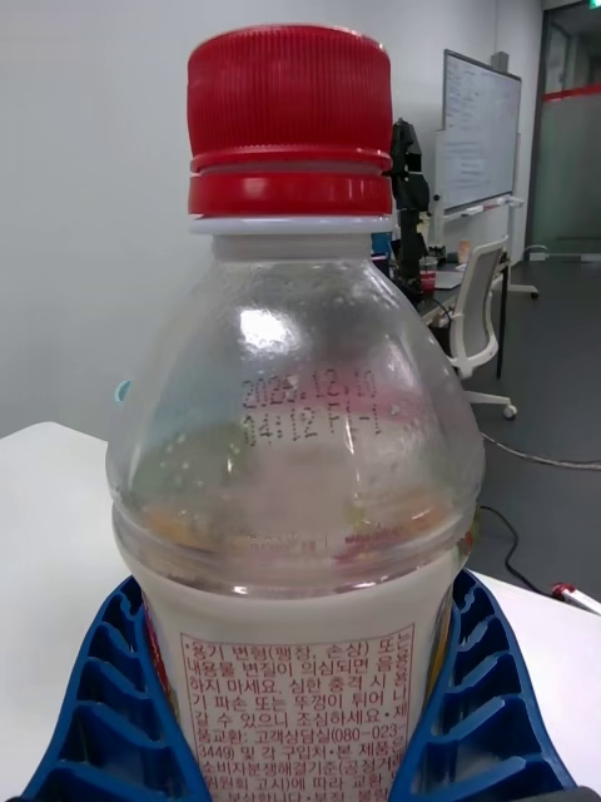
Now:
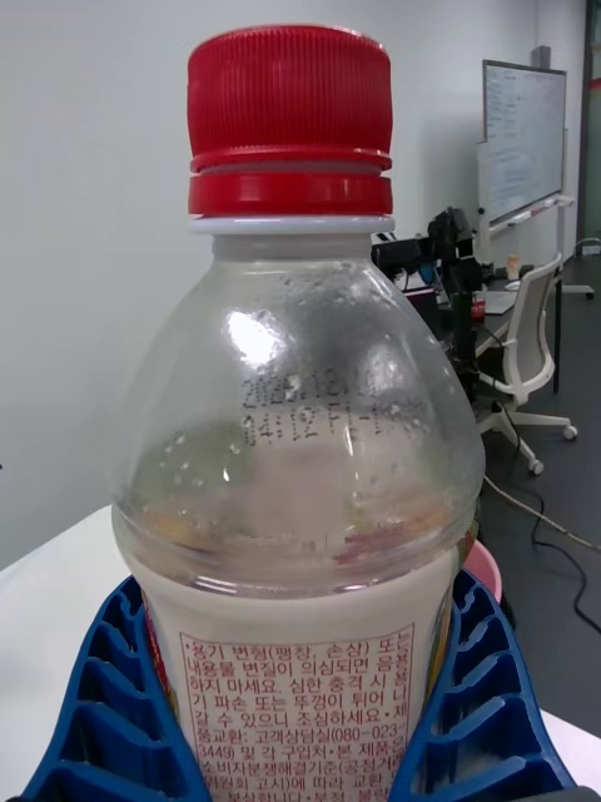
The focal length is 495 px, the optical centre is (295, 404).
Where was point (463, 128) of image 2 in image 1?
[424, 118]
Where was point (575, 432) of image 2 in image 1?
[514, 411]
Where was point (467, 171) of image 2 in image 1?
[425, 161]
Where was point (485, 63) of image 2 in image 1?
[446, 53]
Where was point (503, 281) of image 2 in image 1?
[454, 264]
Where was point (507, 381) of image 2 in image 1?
[453, 354]
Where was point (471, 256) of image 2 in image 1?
[420, 173]
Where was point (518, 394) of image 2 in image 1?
[463, 367]
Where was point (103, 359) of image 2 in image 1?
[44, 294]
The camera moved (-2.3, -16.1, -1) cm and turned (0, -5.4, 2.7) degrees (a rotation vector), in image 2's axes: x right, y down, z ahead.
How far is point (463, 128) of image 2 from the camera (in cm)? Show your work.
Match in image 1: (424, 118)
Lens distortion: small
Without the rotation = (424, 118) rotated by (0, 5.4, -2.7) degrees = (461, 103)
Parallax in y = 103 - 128 = -25 px
Pixels from centre = 103 - 404 = -301 px
Depth = (focal length · move down - pixels from centre · move ahead) / parallax = (495 · (-16.1) - (-301) · (-1)) / (-25) = (-7969.5 - 301) / (-25) = -8270.5 / (-25) = 330.8 cm
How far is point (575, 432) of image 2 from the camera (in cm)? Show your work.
Match in image 1: (514, 411)
Lens distortion: small
Without the rotation = (514, 411) rotated by (0, 5.4, -2.7) degrees = (572, 399)
Parallax in y = 399 - 432 = -33 px
Pixels from centre = 399 - 404 = -5 px
Depth = (focal length · move down - pixels from centre · move ahead) / parallax = (495 · (-16.1) - (-5) · (-1)) / (-33) = (-7969.5 - 5) / (-33) = -7974.5 / (-33) = 241.7 cm
